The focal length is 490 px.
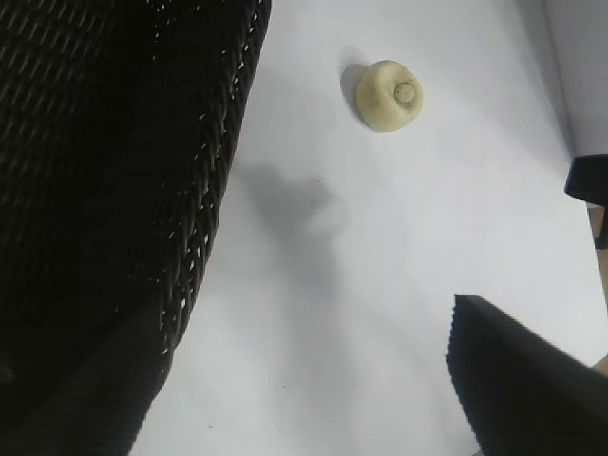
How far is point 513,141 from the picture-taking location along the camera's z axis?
680 millimetres

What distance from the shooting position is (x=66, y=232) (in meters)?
0.29

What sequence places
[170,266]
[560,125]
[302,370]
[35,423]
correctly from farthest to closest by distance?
[560,125]
[302,370]
[170,266]
[35,423]

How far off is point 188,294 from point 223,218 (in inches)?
6.47

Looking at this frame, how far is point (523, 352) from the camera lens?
0.09 m

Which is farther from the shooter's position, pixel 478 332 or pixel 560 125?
pixel 560 125

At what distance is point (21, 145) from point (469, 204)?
1.554ft

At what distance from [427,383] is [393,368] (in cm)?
5.1

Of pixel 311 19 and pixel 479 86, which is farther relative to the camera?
pixel 479 86

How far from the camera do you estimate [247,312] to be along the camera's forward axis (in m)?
0.39

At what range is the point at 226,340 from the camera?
1.221 feet

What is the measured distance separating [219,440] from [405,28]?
0.47 m

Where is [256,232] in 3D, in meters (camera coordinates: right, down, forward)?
(-0.044, 0.014, 0.402)

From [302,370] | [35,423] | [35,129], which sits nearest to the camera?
[35,423]

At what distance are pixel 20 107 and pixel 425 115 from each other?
0.41m

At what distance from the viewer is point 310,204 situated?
1.452ft

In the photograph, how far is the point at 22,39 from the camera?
293mm

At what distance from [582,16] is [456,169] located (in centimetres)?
41.0

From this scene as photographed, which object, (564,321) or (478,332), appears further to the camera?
(564,321)

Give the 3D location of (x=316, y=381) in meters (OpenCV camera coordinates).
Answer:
(0.006, 0.141, 0.418)

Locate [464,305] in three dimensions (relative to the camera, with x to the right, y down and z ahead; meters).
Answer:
(0.036, 0.021, 0.114)

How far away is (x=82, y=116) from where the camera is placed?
0.31 metres

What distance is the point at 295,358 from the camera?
408 mm
